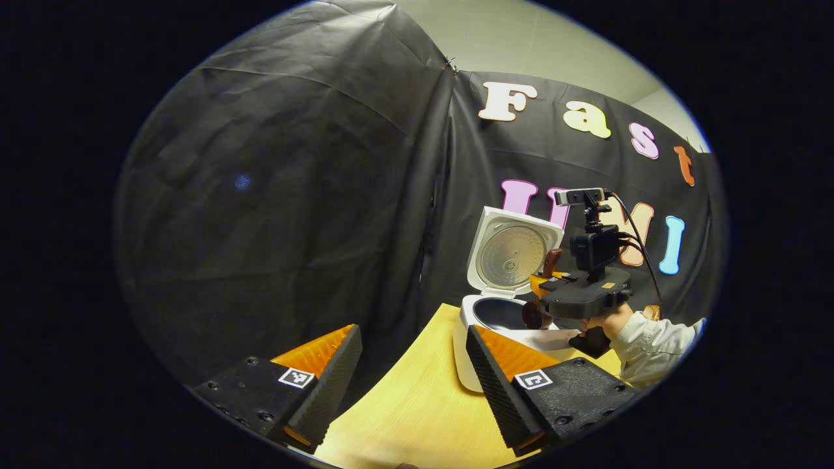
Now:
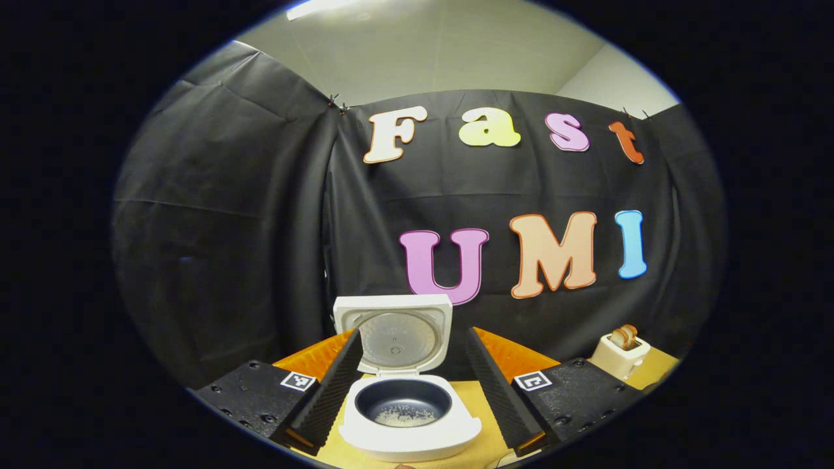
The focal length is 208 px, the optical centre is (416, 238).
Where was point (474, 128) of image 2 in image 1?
[576, 116]
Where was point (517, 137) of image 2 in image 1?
[608, 132]
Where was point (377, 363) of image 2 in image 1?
[489, 277]
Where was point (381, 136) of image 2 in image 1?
[495, 100]
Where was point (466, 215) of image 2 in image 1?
[561, 179]
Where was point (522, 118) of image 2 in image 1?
[612, 119]
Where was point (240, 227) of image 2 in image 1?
[393, 136]
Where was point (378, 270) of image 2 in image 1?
[481, 208]
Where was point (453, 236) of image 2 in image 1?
[549, 191]
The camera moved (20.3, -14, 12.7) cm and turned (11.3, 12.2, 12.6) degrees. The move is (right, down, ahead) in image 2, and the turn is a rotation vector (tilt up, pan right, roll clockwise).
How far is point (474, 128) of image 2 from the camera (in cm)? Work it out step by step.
In image 1: (576, 116)
Lens distortion: too large to triangulate
Depth by eye: about 65.7 cm
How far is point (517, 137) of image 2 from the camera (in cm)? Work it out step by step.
In image 1: (608, 132)
Lens distortion: too large to triangulate
Depth by eye: about 60.1 cm
